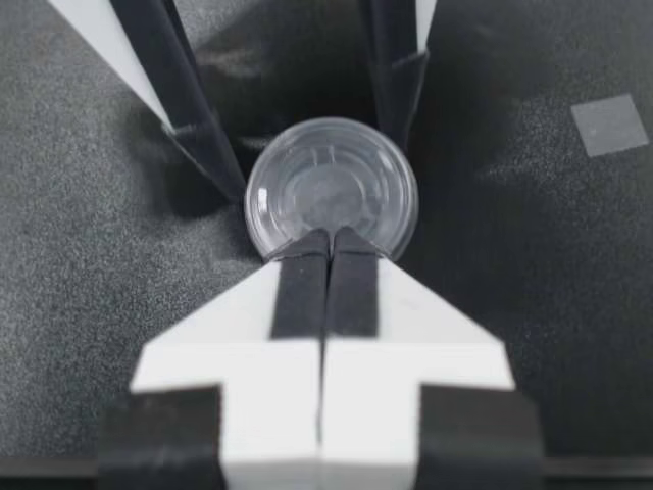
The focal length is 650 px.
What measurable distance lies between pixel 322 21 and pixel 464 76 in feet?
0.180

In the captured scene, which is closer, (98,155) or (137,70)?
(137,70)

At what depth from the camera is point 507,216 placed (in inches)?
7.83

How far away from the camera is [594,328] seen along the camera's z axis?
0.185 meters

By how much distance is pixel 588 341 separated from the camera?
7.24 inches

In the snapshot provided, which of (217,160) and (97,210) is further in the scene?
(97,210)

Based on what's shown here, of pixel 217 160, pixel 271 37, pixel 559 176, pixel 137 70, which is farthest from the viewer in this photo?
pixel 271 37

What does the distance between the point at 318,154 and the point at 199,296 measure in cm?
6.8

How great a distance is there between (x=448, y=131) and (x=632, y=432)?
0.104m

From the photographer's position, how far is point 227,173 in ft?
0.597

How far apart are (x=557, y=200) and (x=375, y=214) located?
7.2 cm

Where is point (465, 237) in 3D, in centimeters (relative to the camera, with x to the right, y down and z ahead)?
(4.3, -0.5, 19.8)

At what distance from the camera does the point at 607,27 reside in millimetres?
217

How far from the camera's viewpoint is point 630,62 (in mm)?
211

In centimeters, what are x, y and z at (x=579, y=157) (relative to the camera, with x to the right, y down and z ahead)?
(8.0, -3.0, 20.3)

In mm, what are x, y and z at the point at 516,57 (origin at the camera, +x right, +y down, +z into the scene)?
(65, -66, 217)

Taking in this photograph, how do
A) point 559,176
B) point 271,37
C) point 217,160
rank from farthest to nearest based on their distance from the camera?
point 271,37, point 559,176, point 217,160

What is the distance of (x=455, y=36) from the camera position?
0.223 meters

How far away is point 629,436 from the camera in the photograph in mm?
174

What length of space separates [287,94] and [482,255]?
0.283 ft

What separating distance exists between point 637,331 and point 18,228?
0.649 ft

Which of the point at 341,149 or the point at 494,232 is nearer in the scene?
the point at 341,149

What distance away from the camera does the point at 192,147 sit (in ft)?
0.557
